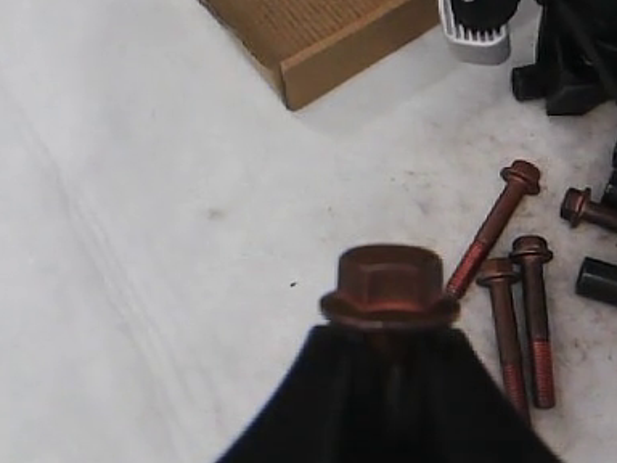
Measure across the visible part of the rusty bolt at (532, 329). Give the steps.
Real size ≈ 7.2 cm
Edges: (530, 235), (534, 404)
Apparent size = √((534 - 530)² + (404 - 235)²) = 169 px
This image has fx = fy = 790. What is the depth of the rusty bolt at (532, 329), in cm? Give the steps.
Distance = focal length · real size / apparent size = 790 · 7.2 / 169 = 33.7 cm
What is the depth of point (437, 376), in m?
0.099
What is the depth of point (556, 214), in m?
0.378
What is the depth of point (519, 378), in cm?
33.5
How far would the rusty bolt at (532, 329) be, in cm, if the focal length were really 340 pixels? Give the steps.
Distance = focal length · real size / apparent size = 340 · 7.2 / 169 = 14.5 cm
